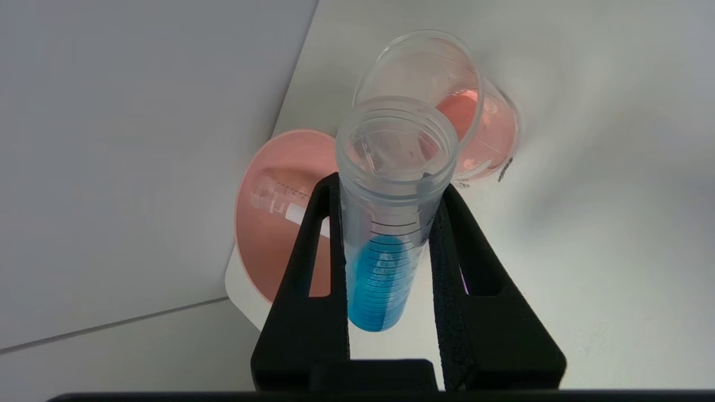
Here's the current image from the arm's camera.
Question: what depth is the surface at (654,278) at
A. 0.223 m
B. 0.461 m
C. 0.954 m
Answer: A.

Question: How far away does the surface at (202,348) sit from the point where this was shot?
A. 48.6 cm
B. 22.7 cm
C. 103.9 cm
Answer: A.

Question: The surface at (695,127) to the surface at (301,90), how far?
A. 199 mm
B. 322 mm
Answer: B.

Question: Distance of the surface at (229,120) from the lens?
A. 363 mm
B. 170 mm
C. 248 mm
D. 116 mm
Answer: A.

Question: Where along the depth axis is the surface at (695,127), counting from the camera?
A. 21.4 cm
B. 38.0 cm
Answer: A.

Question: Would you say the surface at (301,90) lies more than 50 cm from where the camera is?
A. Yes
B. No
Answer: B.

